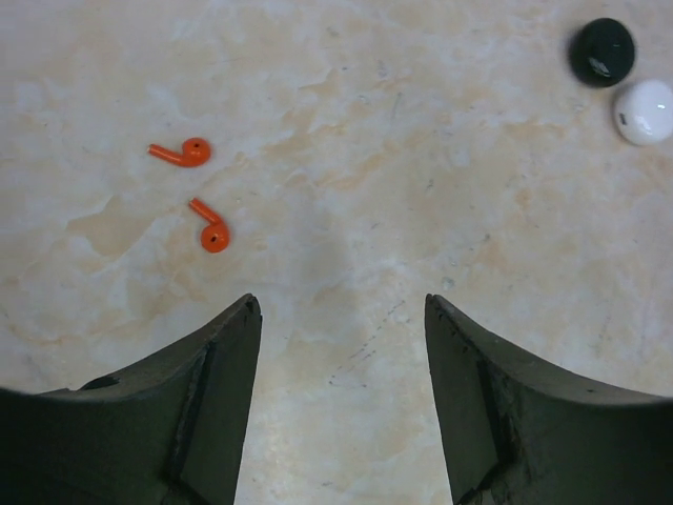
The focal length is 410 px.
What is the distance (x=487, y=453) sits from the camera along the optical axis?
0.083 m

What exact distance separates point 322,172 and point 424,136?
74 mm

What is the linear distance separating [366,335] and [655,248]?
0.243 meters

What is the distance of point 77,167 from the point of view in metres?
0.216

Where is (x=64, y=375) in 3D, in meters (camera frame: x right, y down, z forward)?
(-0.143, 0.063, 0.209)

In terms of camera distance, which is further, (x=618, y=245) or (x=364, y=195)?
(x=618, y=245)

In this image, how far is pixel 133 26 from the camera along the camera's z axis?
8.97 inches

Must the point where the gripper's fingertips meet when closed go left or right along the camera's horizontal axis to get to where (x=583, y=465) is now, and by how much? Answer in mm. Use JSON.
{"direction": "right", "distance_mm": 32}

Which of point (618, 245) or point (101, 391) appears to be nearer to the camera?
point (101, 391)

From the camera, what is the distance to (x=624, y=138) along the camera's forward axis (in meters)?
0.313

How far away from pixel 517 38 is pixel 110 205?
0.960 feet

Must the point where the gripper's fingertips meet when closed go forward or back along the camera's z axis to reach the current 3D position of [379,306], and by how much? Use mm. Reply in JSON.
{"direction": "forward", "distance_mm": 105}

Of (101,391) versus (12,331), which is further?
(12,331)

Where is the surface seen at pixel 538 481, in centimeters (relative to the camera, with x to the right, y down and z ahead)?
(3.2, 3.7, 6.6)

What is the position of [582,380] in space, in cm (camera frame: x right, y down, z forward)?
(4.4, 2.4, 7.5)

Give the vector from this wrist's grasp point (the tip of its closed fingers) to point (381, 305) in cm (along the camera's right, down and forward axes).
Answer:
(2.3, 1.3, 10.6)

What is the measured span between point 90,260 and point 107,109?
0.082 meters

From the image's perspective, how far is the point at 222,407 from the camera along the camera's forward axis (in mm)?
102

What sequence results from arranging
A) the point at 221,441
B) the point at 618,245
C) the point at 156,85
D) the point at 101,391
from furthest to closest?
the point at 618,245
the point at 156,85
the point at 221,441
the point at 101,391

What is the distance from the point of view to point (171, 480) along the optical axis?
7.5cm

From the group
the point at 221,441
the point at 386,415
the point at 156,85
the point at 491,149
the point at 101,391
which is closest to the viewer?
the point at 101,391

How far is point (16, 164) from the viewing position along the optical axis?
0.209m

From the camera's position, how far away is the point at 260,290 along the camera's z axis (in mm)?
237

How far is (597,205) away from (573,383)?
281 millimetres

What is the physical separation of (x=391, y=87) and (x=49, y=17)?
0.641ft

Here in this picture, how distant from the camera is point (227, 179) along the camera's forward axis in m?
0.236

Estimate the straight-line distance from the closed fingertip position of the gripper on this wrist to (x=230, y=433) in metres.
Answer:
0.058
